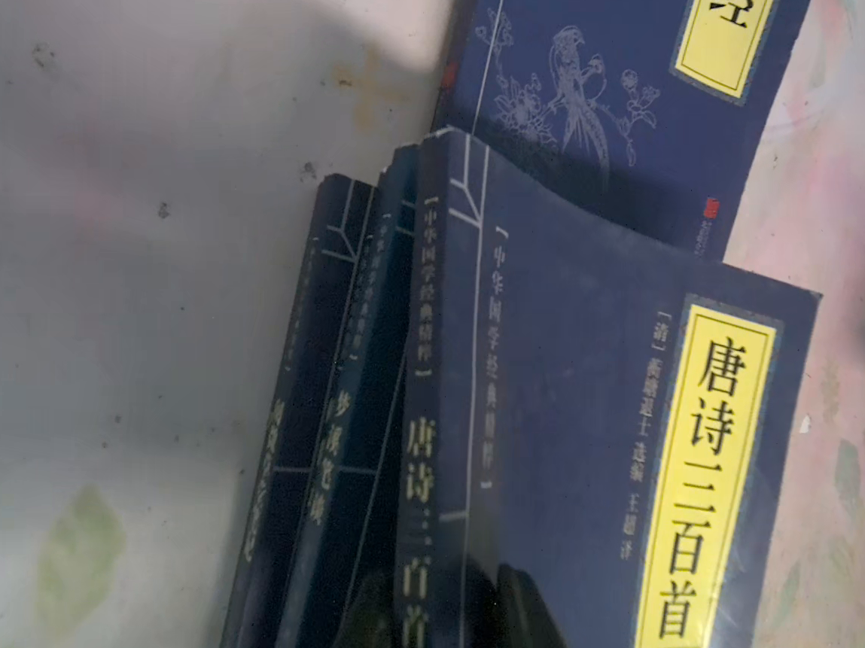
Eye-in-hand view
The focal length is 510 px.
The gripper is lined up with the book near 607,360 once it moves 0.039 m right and 0.020 m up.
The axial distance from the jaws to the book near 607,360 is 0.037 m.
